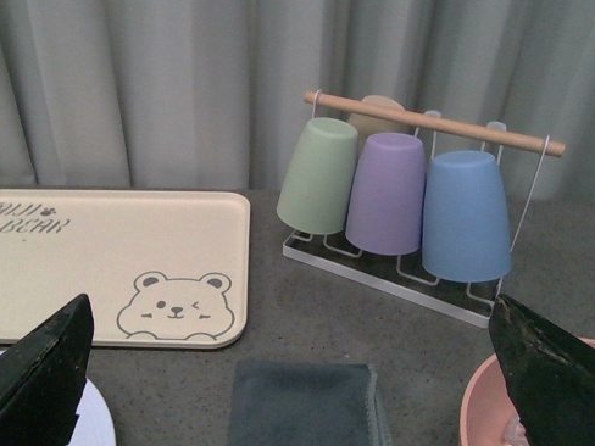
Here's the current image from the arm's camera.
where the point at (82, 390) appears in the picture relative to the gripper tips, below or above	below
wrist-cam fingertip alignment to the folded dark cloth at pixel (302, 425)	4 cm right, 27 cm down
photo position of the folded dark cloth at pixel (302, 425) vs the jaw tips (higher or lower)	lower
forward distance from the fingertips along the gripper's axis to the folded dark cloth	16 cm
